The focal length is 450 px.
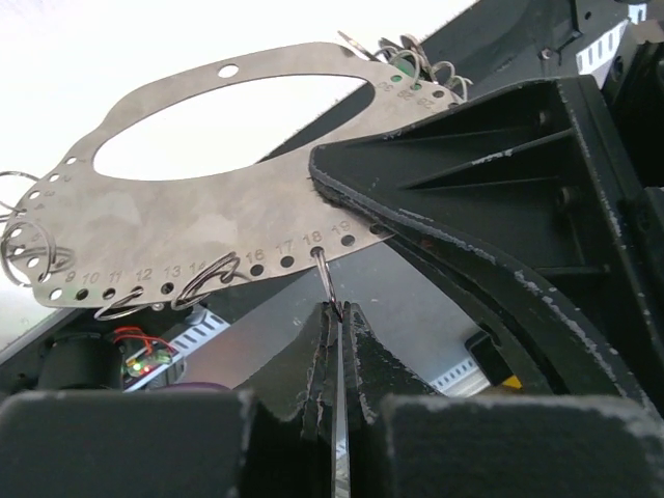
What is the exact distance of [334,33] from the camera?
12.42 inches

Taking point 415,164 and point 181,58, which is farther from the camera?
point 181,58

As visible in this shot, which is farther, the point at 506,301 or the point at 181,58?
the point at 181,58

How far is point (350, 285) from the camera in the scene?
480mm

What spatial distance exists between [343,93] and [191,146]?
0.396 feet

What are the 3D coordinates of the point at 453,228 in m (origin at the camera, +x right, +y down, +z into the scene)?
(0.034, -0.006, 0.124)

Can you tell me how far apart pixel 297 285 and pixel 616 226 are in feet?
1.216

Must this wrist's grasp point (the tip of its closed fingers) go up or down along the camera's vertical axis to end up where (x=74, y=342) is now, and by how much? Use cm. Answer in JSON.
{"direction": "down", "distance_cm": 6.0}

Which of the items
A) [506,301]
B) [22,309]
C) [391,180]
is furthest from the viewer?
[22,309]

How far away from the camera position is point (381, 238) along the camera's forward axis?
0.450 feet

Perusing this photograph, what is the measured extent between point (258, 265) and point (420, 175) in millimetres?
57

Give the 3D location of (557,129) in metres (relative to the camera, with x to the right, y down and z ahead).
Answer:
(0.064, -0.034, 0.126)

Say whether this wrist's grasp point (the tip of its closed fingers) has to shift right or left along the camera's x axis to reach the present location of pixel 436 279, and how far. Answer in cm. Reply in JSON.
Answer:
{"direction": "right", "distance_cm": 2.7}

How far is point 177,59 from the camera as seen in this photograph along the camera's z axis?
0.292 meters

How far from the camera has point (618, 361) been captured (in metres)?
0.083

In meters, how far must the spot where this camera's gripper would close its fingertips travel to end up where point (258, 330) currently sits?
0.342

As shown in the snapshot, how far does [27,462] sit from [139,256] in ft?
0.421

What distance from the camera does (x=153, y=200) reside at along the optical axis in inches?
6.51

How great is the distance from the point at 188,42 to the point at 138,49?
30 millimetres

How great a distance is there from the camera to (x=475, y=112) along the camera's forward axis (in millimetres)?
138

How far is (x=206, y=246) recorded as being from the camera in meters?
0.147

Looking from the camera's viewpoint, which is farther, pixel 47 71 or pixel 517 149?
pixel 47 71

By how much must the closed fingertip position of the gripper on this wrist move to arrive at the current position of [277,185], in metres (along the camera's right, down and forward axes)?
(-0.022, -0.042, 0.008)

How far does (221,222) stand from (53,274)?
0.060m

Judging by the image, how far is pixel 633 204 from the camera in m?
0.096

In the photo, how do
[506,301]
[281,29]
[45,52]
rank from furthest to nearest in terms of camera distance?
[281,29] > [45,52] > [506,301]

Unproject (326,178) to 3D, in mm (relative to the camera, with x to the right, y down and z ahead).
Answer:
(-2, -23, 146)
